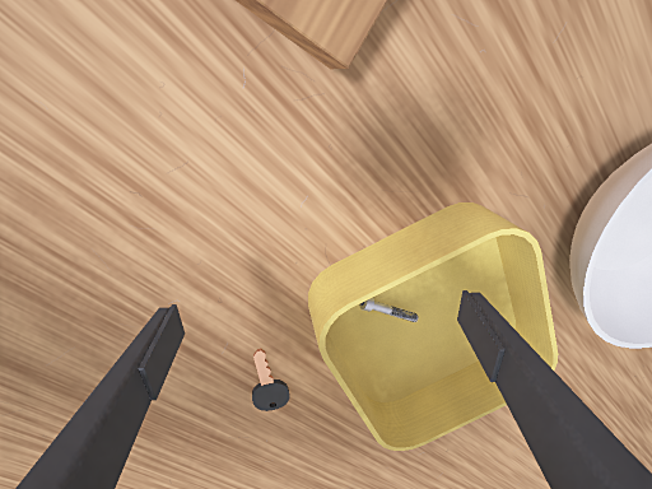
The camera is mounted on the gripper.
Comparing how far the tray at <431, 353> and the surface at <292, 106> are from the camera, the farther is the tray at <431, 353>.
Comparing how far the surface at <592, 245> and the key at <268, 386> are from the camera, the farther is the key at <268, 386>.
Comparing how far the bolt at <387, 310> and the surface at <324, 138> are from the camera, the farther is the bolt at <387, 310>.
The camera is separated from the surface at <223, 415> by 20 cm.
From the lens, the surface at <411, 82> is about 14 cm away.
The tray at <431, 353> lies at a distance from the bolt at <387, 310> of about 5 cm.
